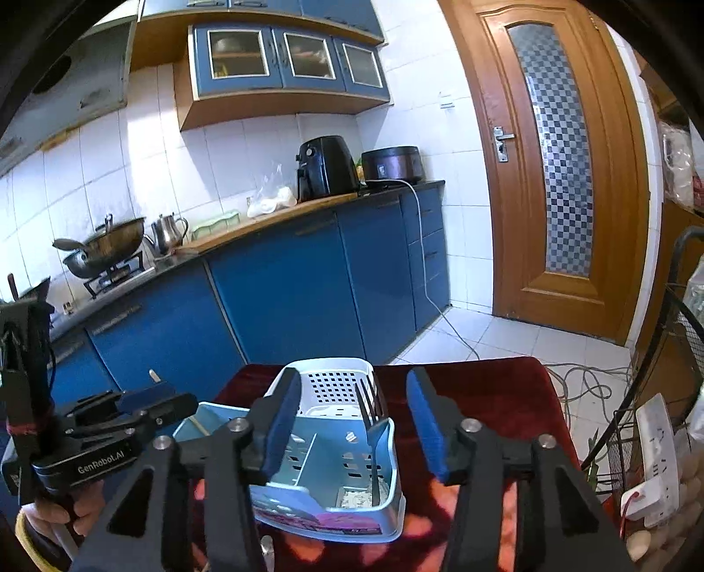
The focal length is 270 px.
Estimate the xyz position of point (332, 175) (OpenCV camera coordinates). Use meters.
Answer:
(-0.088, -0.549, 1.047)

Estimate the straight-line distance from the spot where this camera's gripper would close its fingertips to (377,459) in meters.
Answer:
0.111

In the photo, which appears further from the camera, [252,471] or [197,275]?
[197,275]

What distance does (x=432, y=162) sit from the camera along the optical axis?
4.269 ft

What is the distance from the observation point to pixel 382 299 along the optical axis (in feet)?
3.788

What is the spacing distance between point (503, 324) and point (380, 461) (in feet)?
4.687

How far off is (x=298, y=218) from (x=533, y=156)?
42.53 inches

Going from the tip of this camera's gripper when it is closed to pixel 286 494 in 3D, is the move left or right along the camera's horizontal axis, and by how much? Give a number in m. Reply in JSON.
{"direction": "left", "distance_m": 0.046}

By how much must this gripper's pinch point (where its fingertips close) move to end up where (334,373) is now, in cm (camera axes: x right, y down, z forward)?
(-2.6, 5.4, 22.2)

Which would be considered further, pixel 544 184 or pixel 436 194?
pixel 436 194

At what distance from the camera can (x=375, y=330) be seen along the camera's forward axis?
3.815ft

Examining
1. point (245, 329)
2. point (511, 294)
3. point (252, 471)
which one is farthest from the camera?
point (511, 294)

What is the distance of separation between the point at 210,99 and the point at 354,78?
2.509 feet

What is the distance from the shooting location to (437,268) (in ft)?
4.739

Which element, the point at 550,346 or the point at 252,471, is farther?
the point at 550,346

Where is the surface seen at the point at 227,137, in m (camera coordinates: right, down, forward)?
(-0.587, -0.782, 0.980)

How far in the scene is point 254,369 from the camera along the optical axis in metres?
0.513

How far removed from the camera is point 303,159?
103.9 cm

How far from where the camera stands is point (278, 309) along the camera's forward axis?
80.8 cm

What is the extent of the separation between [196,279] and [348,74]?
1218 millimetres

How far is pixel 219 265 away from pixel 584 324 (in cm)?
161.4

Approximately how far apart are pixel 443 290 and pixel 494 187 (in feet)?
2.221

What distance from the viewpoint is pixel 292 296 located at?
836mm

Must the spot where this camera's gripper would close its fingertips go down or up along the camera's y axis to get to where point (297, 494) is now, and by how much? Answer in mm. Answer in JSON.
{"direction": "down", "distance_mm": 87}

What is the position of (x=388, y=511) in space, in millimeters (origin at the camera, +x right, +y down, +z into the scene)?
(26, 153, 155)

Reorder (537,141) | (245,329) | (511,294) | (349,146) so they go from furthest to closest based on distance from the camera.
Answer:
(349,146)
(511,294)
(537,141)
(245,329)

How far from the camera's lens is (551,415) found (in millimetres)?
262
